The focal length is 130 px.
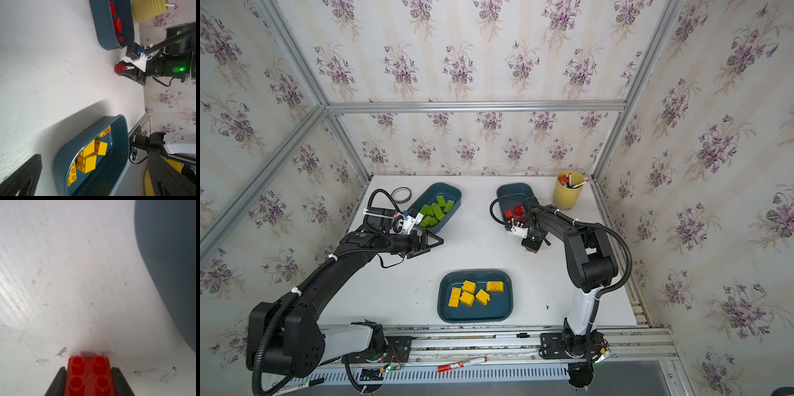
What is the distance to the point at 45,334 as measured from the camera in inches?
3.52

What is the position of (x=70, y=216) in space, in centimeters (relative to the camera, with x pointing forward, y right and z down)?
(6.9, -1.5, -4.1)

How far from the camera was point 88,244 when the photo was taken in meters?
0.075

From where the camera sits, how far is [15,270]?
7.3 centimetres

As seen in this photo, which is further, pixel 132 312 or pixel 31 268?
pixel 132 312

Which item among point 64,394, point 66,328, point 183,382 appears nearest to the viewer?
point 64,394

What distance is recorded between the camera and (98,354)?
10.2 cm

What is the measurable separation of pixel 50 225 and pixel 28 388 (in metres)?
0.120

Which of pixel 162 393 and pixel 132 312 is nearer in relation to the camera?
pixel 132 312

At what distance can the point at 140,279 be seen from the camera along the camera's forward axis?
0.087 m

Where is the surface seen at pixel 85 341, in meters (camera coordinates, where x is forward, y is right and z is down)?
(0.096, -0.010, 0.031)

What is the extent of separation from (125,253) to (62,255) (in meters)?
0.039

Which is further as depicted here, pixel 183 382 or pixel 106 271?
pixel 183 382

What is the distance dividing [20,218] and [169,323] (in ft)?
0.386

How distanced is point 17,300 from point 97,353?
0.069 m

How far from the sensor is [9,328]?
84mm

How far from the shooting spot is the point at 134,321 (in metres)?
0.097

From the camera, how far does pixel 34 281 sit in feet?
0.252

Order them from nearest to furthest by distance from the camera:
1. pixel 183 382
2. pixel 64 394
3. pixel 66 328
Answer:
pixel 64 394
pixel 66 328
pixel 183 382

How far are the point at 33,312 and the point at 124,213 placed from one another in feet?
0.260

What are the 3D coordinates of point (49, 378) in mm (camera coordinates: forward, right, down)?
(103, -41, 64)

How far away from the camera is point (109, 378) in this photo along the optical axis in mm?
80

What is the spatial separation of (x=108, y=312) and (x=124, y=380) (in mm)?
40
